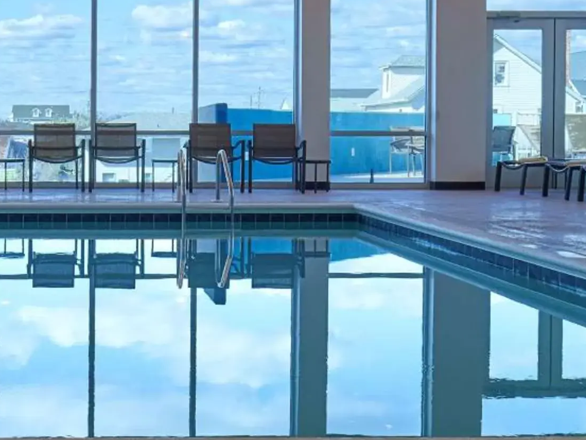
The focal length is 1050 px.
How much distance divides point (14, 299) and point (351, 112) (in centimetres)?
711

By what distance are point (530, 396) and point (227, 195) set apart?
6.41 m

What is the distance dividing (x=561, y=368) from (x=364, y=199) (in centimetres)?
577

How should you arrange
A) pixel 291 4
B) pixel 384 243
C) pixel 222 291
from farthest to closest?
pixel 291 4 > pixel 384 243 > pixel 222 291

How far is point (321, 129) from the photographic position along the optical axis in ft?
37.2

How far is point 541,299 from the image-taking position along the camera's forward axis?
535cm

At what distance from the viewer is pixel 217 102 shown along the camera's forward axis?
1133 centimetres

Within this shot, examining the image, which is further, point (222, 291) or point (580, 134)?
point (580, 134)

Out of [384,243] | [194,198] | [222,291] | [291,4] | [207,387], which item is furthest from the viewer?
[291,4]

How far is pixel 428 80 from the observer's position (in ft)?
38.2

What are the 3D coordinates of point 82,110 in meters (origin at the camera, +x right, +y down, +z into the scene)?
(-2.24, -1.17, 11.03)

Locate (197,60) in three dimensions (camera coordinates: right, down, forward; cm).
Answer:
(-103, -171, 1119)

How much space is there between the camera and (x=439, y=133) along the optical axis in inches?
457

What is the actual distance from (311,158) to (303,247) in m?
4.27

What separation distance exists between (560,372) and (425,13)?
8.20 metres

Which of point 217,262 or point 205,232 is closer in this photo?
point 217,262

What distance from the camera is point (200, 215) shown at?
8428mm

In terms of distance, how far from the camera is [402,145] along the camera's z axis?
11.7 meters

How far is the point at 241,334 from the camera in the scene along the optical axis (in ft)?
14.0

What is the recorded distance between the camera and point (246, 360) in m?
3.81

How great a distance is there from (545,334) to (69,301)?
2.07 m

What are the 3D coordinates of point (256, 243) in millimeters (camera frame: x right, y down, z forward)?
(-263, 160, 7362)

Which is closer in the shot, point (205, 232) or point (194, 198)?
point (205, 232)
